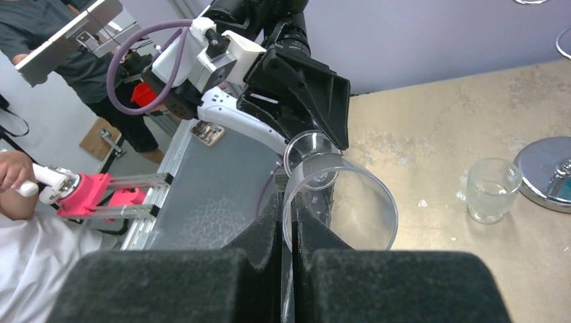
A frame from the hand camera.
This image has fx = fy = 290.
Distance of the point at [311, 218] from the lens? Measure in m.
Close to 0.104m.
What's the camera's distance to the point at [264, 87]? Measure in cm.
It's roughly 33.2cm from the lens.
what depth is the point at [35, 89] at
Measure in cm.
Depth: 220.1cm.
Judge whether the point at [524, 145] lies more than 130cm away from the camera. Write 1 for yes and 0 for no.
0
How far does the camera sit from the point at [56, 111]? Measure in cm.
Depth: 231.8cm.
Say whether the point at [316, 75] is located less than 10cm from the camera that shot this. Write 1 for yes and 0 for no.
0
